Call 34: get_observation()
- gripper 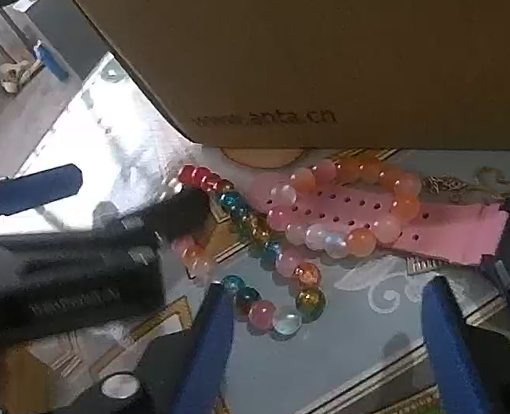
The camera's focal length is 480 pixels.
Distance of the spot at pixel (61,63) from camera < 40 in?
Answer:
No
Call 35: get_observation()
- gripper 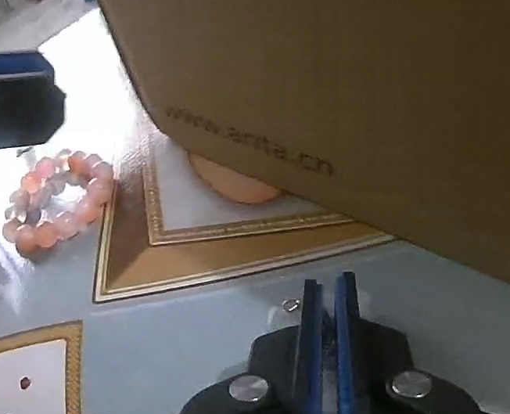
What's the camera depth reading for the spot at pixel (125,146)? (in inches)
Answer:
8.4 in
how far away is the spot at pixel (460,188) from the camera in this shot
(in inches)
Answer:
4.4 in
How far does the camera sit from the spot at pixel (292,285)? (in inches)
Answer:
5.7 in
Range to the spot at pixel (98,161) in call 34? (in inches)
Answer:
12.0 in
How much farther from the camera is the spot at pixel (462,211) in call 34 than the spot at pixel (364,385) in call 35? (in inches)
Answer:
2.6 in
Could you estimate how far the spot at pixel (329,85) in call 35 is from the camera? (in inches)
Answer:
4.6 in
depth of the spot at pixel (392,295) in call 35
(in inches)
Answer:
5.3 in
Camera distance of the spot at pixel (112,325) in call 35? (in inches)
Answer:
6.0 in
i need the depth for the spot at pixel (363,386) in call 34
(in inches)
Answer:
5.5 in
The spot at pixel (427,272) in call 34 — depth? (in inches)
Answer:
6.0 in
